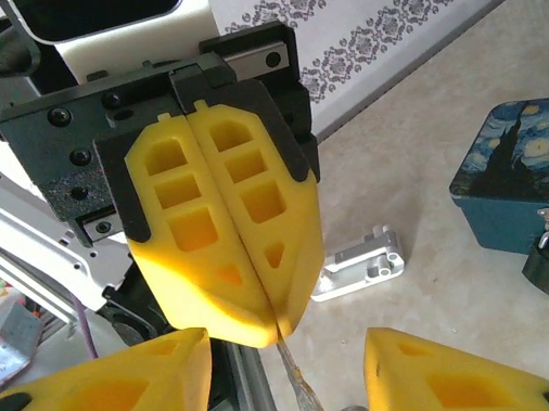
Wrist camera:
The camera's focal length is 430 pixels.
How far must the fingertips go to be at the small black padlock @ (548, 258)? Reply in plain English.
Answer:
The small black padlock @ (548, 258) is 31.2 cm away.
Relative to my fingertips, how far to the side is the blue painted tin @ (546, 167)? Reply in plain English.
Answer:
I'd say 20.6 cm to the right.
From the camera, how far is the blue painted tin @ (546, 167)? Reply in plain English.
Answer:
33.4 cm.
Question for the scene: gripper goes 71 cm ahead in its facing direction — is the white bracket @ (361, 262) still beyond it? (yes/no)
Answer:
no
